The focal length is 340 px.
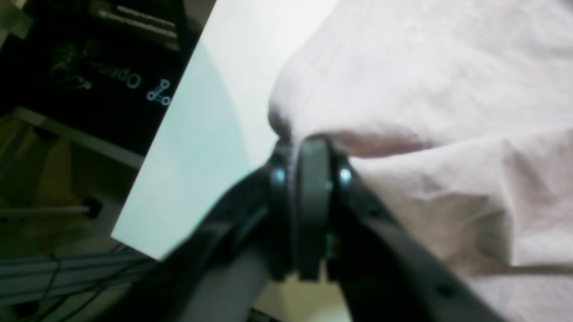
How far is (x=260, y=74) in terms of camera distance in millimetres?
315

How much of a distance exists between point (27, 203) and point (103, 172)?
331 mm

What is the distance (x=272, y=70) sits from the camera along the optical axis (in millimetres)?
313

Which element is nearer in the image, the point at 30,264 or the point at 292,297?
the point at 292,297

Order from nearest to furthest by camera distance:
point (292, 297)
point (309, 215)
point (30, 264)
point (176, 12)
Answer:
point (309, 215) < point (292, 297) < point (30, 264) < point (176, 12)

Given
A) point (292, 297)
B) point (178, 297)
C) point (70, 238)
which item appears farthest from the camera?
point (70, 238)

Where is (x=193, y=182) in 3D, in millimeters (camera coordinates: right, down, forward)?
(-82, 20, 305)

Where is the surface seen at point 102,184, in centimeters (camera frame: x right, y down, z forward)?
(-64.5, 8.4, 121.3)

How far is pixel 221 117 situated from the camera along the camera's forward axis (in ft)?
1.030

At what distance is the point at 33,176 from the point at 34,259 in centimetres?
94.0

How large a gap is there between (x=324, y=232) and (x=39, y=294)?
2.055 feet

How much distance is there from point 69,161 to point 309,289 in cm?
129.4

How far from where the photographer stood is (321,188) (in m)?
0.097

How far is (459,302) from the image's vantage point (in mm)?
58

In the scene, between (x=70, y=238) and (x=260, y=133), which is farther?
(x=70, y=238)

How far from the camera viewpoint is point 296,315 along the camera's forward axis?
26.0 cm

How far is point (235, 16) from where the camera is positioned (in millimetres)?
337

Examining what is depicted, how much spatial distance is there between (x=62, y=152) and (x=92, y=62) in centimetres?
53.0

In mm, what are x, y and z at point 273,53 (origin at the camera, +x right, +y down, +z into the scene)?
(-12, -97, 316)

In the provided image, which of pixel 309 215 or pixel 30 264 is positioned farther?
pixel 30 264

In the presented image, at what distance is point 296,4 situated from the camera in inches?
12.71

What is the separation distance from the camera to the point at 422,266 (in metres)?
0.066

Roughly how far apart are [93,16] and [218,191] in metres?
0.913
